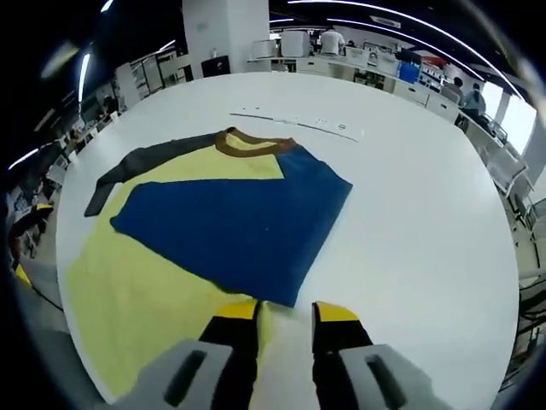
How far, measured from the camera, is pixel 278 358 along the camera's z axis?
0.348 ft

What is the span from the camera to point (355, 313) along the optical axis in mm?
124

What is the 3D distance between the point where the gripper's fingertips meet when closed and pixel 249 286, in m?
0.039

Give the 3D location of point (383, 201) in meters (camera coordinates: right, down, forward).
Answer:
(0.121, -0.020, 0.191)

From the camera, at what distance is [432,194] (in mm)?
197

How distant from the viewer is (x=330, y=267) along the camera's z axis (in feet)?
0.488

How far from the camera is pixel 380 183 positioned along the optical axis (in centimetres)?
20.8

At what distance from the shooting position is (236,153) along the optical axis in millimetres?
244

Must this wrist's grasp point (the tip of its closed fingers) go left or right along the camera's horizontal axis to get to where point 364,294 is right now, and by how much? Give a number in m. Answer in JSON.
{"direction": "right", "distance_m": 0.059}

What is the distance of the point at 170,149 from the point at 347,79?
4513mm

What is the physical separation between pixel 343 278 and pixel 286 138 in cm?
22.7

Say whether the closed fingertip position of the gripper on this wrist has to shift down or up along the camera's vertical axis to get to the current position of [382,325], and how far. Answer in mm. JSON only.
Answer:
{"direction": "down", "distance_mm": 34}

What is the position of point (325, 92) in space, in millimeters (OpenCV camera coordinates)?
(135, -393, 452)

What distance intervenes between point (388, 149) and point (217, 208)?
289mm

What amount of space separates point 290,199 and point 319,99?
0.381 meters

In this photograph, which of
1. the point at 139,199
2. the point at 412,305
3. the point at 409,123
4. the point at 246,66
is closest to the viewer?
the point at 412,305

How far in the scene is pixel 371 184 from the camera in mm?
208

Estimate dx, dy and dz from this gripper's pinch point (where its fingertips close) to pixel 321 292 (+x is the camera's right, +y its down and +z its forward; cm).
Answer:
(2.1, 0.6, 0.9)

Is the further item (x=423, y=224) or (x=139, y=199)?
(x=139, y=199)

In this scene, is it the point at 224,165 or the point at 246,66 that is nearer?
the point at 224,165

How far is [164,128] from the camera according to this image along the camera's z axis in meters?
0.367

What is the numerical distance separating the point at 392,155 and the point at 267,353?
320 millimetres

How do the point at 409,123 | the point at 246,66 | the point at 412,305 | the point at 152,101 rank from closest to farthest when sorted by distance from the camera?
the point at 412,305 → the point at 409,123 → the point at 152,101 → the point at 246,66

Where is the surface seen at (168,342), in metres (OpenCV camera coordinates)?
(-0.101, 0.110, 0.107)

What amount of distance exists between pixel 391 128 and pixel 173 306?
479 mm

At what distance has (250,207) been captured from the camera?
0.609 ft

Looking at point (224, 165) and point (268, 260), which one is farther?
point (224, 165)
